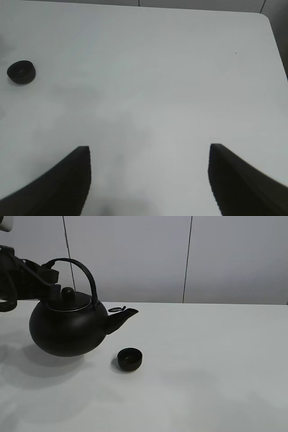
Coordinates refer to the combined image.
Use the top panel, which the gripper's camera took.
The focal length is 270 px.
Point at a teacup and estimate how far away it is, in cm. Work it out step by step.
Pixel: (21, 72)
Endpoints: (16, 62), (27, 83)
Apparent size = √((27 - 16)² + (83 - 62)²) = 24 px
True size ≈ 3.9 cm
Distance = focal length · true size / apparent size = 270 · 3.9 / 24 = 43.9 cm
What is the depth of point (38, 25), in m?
0.552
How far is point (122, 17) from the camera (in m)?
0.580
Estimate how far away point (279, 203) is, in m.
0.073
